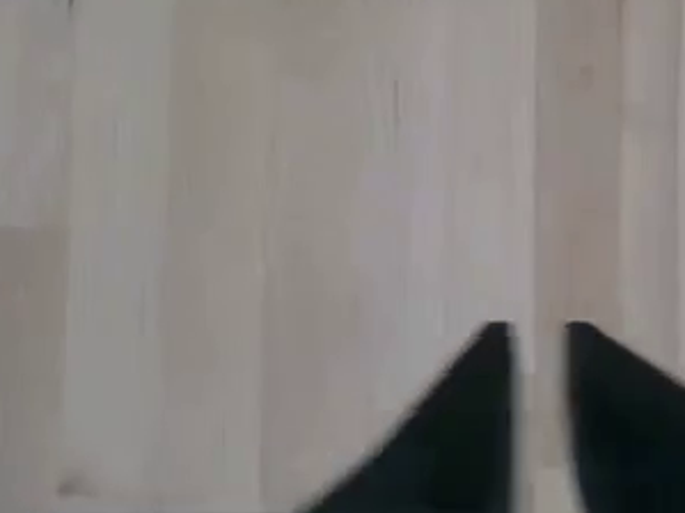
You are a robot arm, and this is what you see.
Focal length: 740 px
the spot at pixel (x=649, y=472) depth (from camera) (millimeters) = 66
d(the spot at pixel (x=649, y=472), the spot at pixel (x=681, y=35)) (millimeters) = 387
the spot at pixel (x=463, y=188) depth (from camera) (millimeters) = 388
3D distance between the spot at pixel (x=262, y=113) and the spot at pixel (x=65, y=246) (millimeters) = 117
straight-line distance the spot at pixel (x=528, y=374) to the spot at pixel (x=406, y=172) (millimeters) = 124
